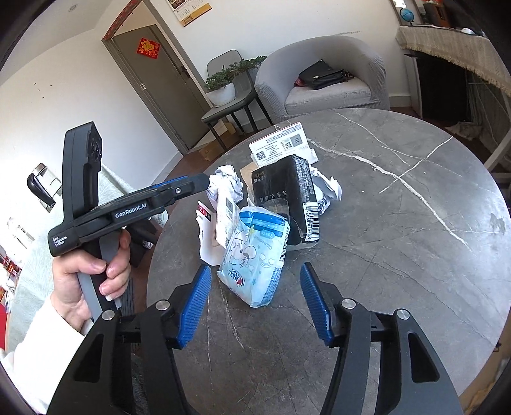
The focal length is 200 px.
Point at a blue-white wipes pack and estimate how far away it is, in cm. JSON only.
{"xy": [252, 262], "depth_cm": 14.3}
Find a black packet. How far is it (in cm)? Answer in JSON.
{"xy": [286, 179], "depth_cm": 14.9}
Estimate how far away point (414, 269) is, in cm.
10.9
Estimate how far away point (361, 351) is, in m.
0.05
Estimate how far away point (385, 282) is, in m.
0.12
